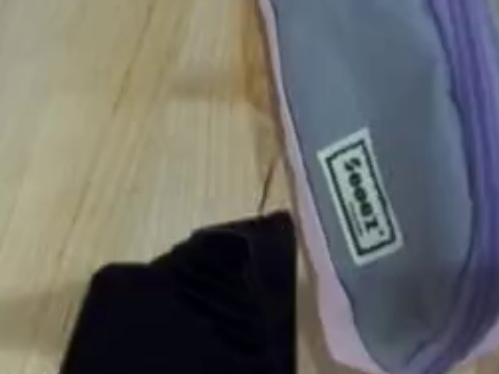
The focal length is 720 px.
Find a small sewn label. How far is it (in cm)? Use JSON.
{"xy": [352, 174], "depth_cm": 22.9}
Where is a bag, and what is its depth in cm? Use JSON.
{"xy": [388, 42], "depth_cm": 21.1}
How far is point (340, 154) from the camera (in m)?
0.232
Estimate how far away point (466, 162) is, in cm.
19.5
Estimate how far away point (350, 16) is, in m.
0.224
